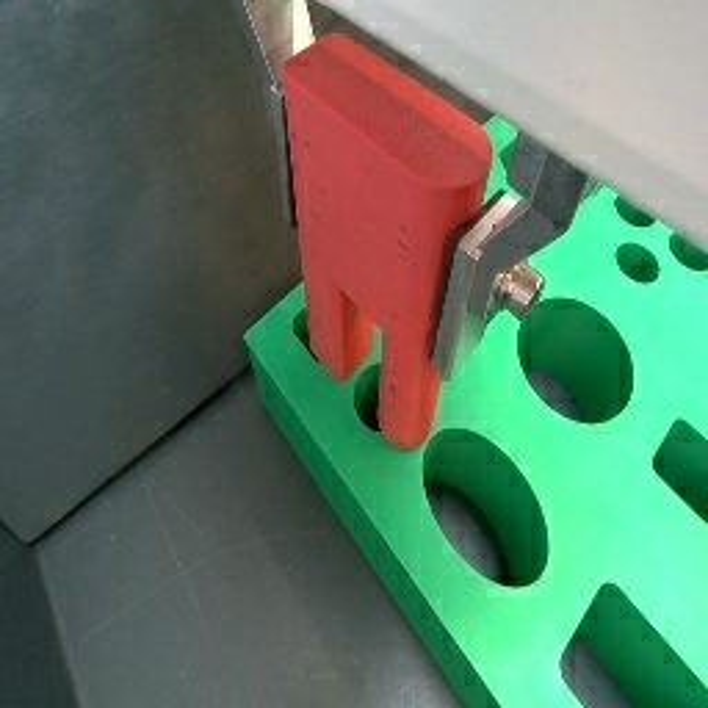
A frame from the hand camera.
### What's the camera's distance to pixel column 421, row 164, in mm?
104

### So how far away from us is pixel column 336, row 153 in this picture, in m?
0.12

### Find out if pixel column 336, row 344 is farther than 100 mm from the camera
yep

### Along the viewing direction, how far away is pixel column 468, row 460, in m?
0.20

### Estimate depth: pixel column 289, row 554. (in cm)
21

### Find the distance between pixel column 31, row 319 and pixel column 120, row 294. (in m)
0.04

